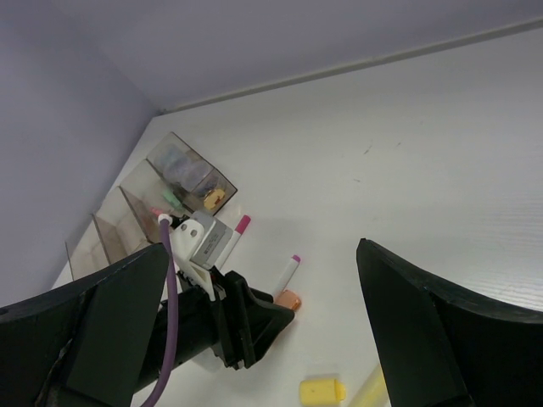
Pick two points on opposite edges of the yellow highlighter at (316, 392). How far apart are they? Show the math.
True span ≈ 4.6 cm
Edge pixels: (299, 393), (345, 391)
Span in pixels = √((345 - 299)² + (393 - 391)²) = 46 px
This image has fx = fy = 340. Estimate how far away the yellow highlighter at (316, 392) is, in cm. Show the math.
Depth = focal length · true span / span in pixels = 340 · 4.6 / 46 = 34.0 cm
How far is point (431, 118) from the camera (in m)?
0.457
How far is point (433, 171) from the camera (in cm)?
41.0
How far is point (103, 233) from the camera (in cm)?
64.3
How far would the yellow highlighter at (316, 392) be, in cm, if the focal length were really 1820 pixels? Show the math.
Depth = focal length · true span / span in pixels = 1820 · 4.6 / 46 = 182.0 cm
